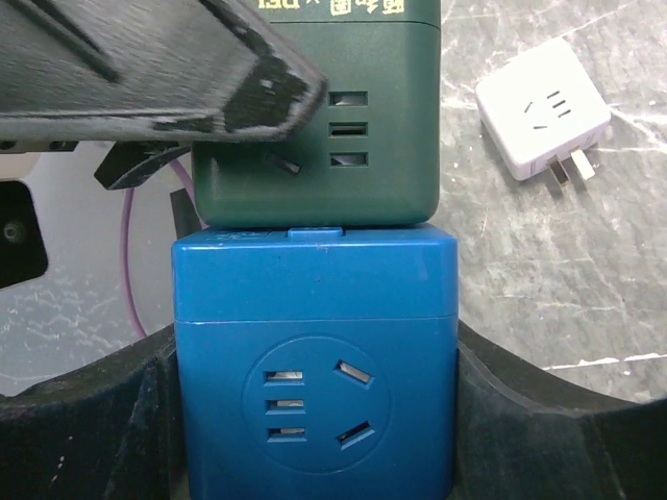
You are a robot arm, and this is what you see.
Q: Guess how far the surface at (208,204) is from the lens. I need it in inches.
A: Approx. 3.9 in.
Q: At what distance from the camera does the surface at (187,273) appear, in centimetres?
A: Approx. 9.0 cm.
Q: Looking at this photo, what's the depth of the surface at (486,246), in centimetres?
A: Approx. 31.5 cm.
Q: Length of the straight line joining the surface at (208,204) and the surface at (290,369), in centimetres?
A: Approx. 3.9 cm.
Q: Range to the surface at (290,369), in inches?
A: Approx. 3.6 in.
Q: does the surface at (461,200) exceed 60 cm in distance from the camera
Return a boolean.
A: False
